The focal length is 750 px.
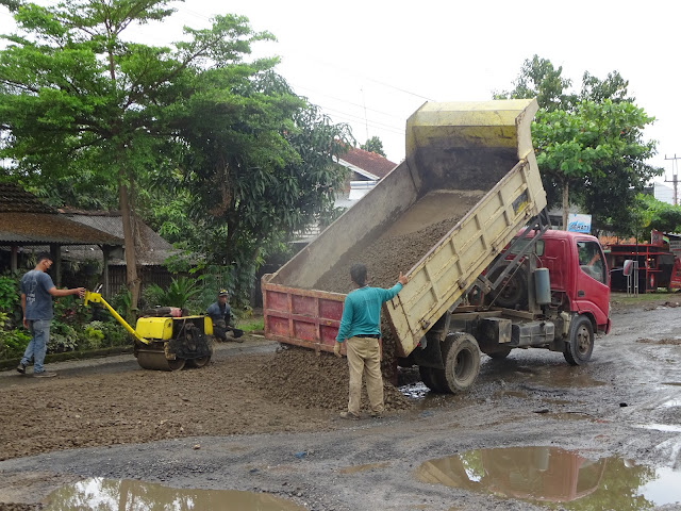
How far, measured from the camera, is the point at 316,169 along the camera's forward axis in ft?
54.6

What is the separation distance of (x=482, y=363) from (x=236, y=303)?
25.6ft

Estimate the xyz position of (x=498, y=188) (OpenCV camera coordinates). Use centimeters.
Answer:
(207, -87, 979)

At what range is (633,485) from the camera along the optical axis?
5.65m

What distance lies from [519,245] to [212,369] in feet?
15.9

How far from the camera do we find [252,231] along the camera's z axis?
17.0m

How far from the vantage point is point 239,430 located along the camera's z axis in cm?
728

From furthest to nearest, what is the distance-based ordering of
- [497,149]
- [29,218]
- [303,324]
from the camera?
1. [29,218]
2. [497,149]
3. [303,324]

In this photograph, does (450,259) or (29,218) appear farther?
(29,218)

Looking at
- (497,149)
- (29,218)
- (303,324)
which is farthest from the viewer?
(29,218)

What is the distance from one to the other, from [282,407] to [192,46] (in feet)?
23.1

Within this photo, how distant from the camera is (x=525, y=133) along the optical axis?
10.5 metres

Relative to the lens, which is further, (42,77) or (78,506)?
(42,77)

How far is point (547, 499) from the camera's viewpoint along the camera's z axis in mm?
5355

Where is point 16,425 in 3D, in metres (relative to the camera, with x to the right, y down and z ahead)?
(-3.17, 1.66, 7.32)

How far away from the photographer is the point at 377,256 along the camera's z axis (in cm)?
1009

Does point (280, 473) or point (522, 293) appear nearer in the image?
point (280, 473)

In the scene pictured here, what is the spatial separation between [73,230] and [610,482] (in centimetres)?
1071

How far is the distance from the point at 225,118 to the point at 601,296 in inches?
272

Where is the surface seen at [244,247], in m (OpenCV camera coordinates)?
(-2.19, -0.18, 17.00)

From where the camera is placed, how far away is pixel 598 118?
865 inches

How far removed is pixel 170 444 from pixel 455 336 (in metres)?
4.11

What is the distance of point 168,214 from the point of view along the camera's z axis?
2284cm
